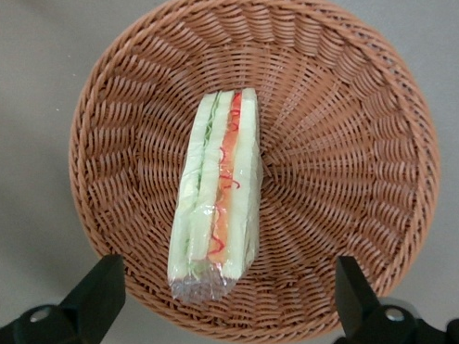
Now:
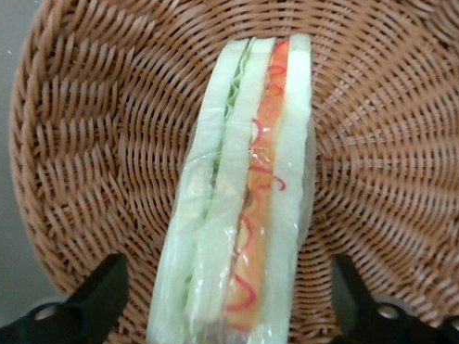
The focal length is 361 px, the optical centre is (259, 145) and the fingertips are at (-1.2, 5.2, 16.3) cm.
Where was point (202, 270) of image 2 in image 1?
[194, 234]
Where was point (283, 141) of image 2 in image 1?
[238, 159]
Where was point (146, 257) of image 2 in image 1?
[162, 243]
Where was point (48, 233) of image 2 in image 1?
[98, 229]
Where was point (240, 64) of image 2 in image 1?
[212, 111]
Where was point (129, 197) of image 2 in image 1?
[148, 203]
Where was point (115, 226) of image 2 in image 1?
[140, 223]
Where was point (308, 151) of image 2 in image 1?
[254, 164]
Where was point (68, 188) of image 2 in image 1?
[107, 199]
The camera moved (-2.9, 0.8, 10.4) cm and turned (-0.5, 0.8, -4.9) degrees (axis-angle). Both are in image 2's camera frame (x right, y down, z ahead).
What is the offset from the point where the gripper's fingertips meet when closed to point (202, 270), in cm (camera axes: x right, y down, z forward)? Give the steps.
In image 1: (194, 234)
Lens distortion: small
With the camera's turn undone = (194, 234) rotated by (0.5, -0.8, 4.9) degrees = (182, 225)
Disparity in y = 225 − 270 = -45 px
Pixels from centre = 225 − 145 = 80 px
Depth = (focal length × move down − pixels from centre × move ahead) ÷ disparity = (361 × 0.8 − 80 × 10.4) ÷ (-45) = (288.8 − 832) ÷ (-45) = -543.2 ÷ (-45) = 12.1 cm
Right of the camera = (x − centre x) × depth ÷ focal length = (202 − 259) × 12.1 ÷ 361 = -1.9 cm
Down from the camera = (y − centre y) × depth ÷ focal length = (270 − 145) × 12.1 ÷ 361 = 4.2 cm
Offset = (right, down, depth) − fingertips = (-1.9, 4.2, 12.1) − (-1.2, 5.2, 16.3) = (-0.7, -1.0, -4.2) cm
Between the fingers? maybe
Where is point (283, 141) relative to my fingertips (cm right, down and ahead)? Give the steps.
In image 1: (238, 159)
Lens distortion: small
With the camera's turn undone = (238, 159) rotated by (0.5, -0.8, 4.9) degrees = (232, 154)
Disparity in x = 232 − 283 = -51 px
Pixels from centre = 232 − 259 = -27 px
Depth = (focal length × move right − pixels from centre × move ahead) ÷ disparity = (361 × (-2.9) − (-27) × 10.4) ÷ (-51) = (-1046.9 − (-280.8)) ÷ (-51) = -766.1 ÷ (-51) = 15.0 cm
Right of the camera = (x − centre x) × depth ÷ focal length = (283 − 259) × 15.0 ÷ 361 = 1.0 cm
Down from the camera = (y − centre y) × depth ÷ focal length = (141 − 145) × 15.0 ÷ 361 = -0.2 cm
Offset = (right, down, depth) − fingertips = (1.0, -0.2, 15.0) − (-1.2, 5.2, 16.3) = (2.2, -5.4, -1.3) cm
Between the fingers? no
